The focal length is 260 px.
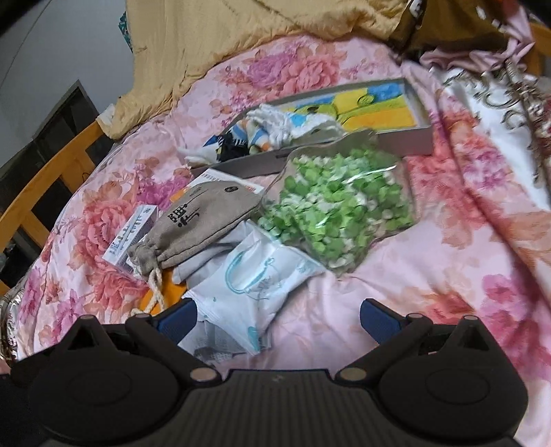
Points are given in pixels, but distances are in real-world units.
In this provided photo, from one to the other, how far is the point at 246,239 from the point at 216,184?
0.102 meters

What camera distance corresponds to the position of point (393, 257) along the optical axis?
0.194 metres

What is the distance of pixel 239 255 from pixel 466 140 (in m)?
0.289

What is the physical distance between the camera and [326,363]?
0.530 ft

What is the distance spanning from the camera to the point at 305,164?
26.3 centimetres

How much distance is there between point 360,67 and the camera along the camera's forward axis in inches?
18.36

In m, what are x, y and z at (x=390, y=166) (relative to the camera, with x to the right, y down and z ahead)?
(0.094, -0.062, 0.195)

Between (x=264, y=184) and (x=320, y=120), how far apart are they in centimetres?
11.3

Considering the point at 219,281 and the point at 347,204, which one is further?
the point at 347,204

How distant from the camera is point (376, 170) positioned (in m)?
0.207

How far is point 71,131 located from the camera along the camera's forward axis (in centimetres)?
131.7

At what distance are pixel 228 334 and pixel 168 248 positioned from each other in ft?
0.334

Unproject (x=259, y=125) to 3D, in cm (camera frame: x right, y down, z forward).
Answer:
(-2.8, -16.5, 34.2)

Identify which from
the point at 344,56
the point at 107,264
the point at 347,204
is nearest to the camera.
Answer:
the point at 347,204

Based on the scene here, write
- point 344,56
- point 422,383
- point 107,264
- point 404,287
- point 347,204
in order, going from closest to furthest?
1. point 422,383
2. point 404,287
3. point 347,204
4. point 107,264
5. point 344,56

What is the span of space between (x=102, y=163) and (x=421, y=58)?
29.58 inches

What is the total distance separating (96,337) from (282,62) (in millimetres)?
679

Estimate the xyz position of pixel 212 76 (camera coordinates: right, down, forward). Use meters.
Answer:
(-0.193, -0.469, 0.611)

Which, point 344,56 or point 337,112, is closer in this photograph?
point 337,112

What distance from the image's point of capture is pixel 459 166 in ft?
0.734

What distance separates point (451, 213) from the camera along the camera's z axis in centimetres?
18.4

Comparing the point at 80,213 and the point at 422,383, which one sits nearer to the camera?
the point at 422,383

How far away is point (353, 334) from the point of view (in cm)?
17.0
